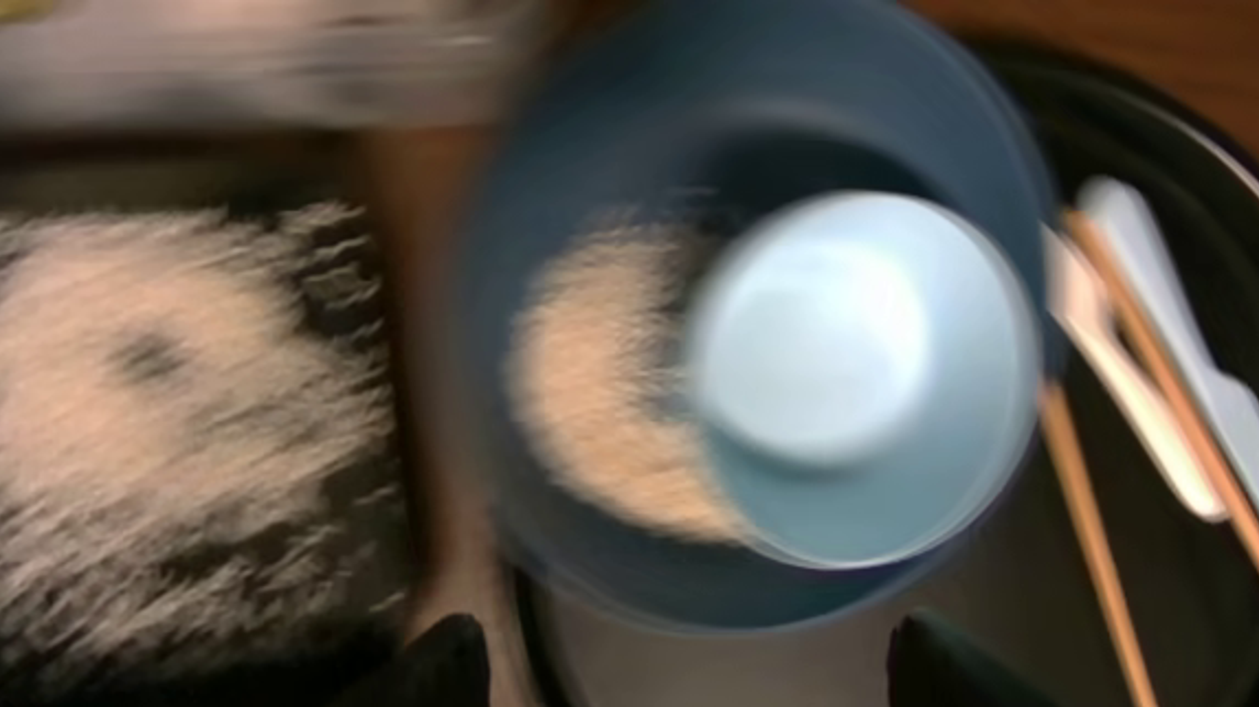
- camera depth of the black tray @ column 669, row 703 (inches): 11.3
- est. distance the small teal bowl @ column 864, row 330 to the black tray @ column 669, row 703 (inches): 6.6
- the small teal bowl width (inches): 4.7
